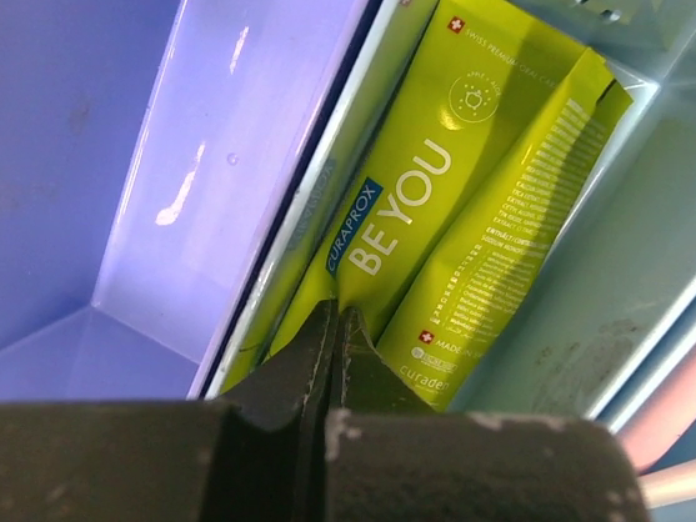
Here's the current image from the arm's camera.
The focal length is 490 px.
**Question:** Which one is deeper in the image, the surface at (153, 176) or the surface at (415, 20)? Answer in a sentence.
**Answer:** The surface at (153, 176) is more distant.

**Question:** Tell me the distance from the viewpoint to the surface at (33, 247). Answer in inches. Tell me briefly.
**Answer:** Roughly 5.8 in.

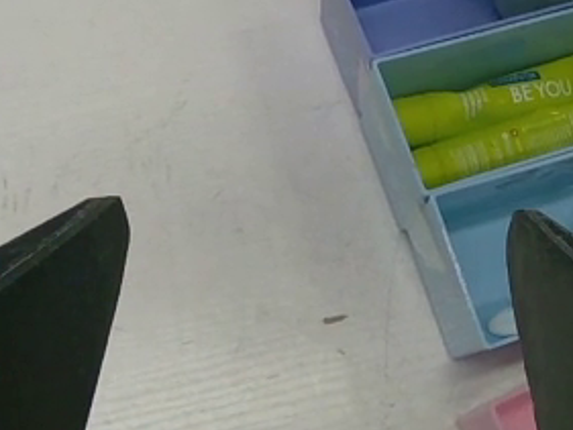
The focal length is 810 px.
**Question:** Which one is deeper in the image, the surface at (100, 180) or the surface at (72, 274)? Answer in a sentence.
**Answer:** The surface at (100, 180) is more distant.

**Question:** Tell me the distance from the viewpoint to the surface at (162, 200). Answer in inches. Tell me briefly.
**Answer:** Roughly 17.5 in.

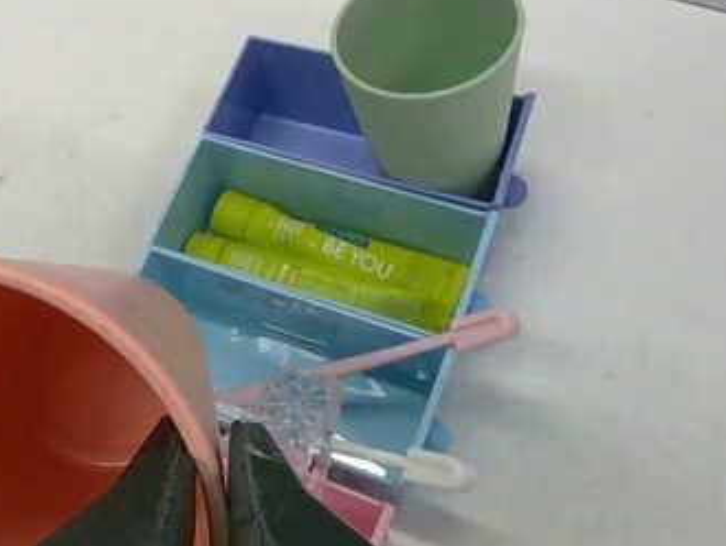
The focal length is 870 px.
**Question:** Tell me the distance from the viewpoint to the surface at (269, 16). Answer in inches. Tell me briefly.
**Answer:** Roughly 24.1 in.

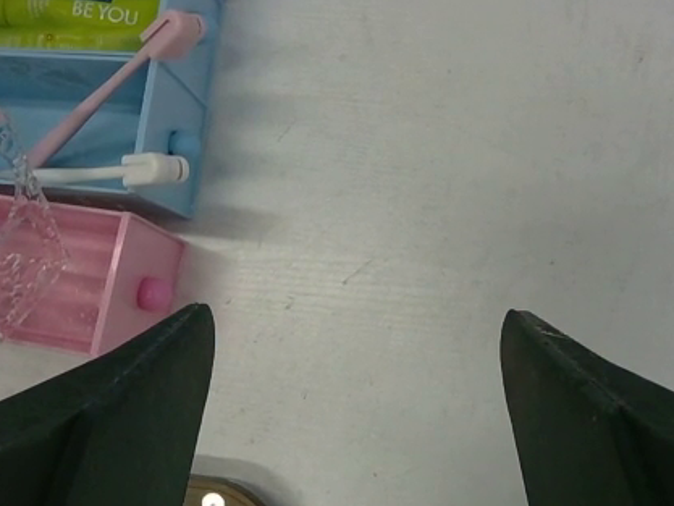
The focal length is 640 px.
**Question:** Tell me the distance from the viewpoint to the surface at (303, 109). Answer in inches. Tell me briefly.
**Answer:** Roughly 15.7 in.

